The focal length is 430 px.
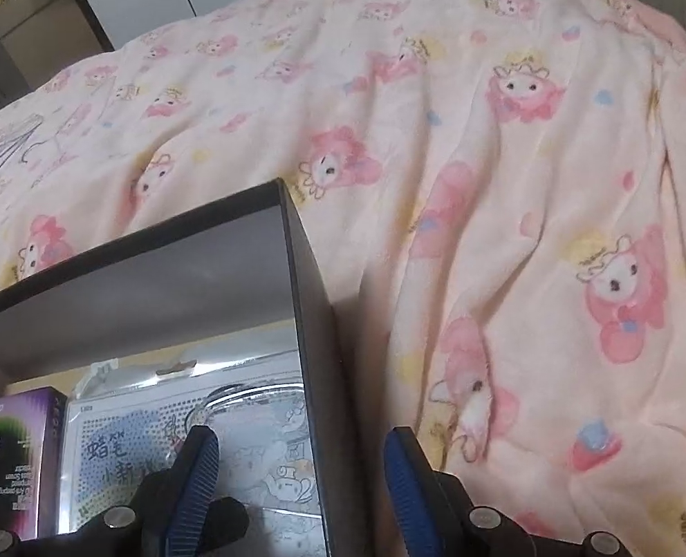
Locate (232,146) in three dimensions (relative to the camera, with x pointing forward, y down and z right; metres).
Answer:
(0.355, -0.118, -0.095)

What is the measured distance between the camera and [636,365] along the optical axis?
0.191 meters

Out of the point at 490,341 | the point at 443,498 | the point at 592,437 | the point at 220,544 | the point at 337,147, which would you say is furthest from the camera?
the point at 337,147

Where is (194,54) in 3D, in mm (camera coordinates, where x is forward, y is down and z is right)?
(630, -392, -241)

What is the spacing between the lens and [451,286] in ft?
0.805

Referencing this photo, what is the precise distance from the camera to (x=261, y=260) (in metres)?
0.242

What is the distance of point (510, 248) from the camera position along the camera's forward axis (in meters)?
0.263

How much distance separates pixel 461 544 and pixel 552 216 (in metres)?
0.253

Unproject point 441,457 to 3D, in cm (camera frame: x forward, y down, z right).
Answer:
(18.1, 8.1, 4.7)

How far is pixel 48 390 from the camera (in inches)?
8.97

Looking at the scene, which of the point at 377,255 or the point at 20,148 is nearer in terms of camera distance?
the point at 377,255

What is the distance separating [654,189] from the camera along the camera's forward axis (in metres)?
0.227

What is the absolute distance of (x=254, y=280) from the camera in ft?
0.829

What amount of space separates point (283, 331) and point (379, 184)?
0.473ft

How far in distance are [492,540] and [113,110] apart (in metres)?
0.721

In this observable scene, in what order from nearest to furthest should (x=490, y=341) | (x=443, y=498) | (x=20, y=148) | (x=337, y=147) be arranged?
(x=443, y=498) < (x=490, y=341) < (x=337, y=147) < (x=20, y=148)

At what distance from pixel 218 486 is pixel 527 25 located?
1.616 ft

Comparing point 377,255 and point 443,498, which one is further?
point 377,255

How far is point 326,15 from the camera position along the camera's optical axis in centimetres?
59.3

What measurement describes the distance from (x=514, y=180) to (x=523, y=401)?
0.165 meters

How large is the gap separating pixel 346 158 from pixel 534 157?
0.497 ft

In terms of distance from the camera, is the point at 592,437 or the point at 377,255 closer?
the point at 592,437

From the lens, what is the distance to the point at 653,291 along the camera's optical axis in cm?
20.2
